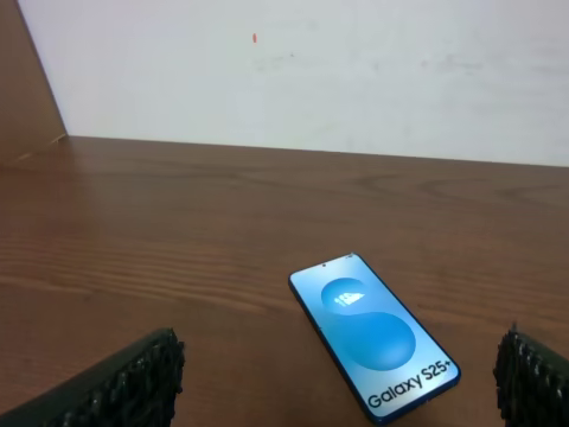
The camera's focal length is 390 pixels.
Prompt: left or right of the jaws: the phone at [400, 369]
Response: It's right for the phone at [400, 369].

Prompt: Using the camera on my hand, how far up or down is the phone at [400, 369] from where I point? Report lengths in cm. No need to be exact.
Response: Should be 14 centimetres down.

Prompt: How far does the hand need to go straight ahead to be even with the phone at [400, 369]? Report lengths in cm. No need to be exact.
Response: 12 centimetres or so.

